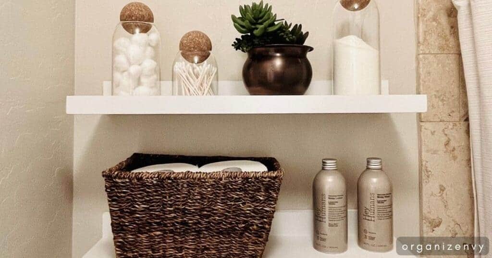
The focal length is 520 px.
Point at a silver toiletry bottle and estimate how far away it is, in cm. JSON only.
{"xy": [375, 208], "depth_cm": 107.6}
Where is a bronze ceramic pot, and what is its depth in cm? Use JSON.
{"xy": [278, 70], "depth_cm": 103.1}
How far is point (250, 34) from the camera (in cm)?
107.9
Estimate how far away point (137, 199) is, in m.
0.977
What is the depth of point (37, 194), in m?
1.065
